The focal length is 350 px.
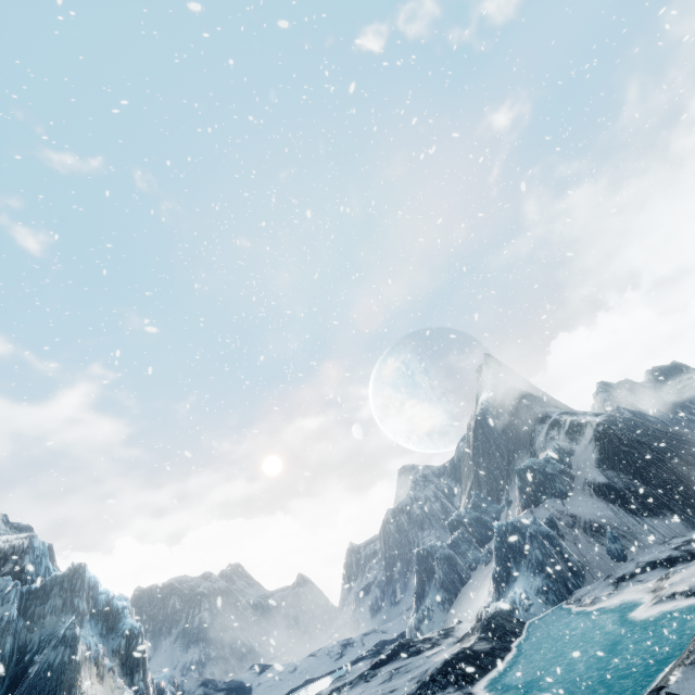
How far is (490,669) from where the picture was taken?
16.1 meters

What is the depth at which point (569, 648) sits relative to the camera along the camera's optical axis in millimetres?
15484

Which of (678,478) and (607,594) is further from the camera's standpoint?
(678,478)

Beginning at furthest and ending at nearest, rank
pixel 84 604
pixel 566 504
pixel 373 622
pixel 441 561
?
pixel 373 622 → pixel 441 561 → pixel 566 504 → pixel 84 604

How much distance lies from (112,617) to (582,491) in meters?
41.4

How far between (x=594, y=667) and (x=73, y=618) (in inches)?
1158

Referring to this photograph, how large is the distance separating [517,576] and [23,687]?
107ft

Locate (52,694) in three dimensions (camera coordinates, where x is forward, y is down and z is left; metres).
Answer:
(19.70, 19.67, 16.72)

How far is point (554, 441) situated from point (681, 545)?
853 inches

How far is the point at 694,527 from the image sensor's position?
24.8 metres

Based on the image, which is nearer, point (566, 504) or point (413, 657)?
point (413, 657)

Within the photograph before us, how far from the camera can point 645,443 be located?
104 feet

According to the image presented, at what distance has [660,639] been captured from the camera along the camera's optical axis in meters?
12.1

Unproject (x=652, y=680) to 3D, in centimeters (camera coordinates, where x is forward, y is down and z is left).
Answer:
(969, 928, -849)

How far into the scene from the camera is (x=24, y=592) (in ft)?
81.5

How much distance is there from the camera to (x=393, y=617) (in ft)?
232

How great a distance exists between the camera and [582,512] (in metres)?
30.3

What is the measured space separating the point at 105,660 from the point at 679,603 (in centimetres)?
3392

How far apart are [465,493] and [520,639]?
36606 mm

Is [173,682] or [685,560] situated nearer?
[685,560]

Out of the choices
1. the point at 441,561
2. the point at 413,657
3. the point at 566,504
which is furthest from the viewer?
the point at 441,561

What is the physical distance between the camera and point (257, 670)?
53.0 m

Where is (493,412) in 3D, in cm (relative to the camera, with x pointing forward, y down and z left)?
(5941, 1105, -2497)
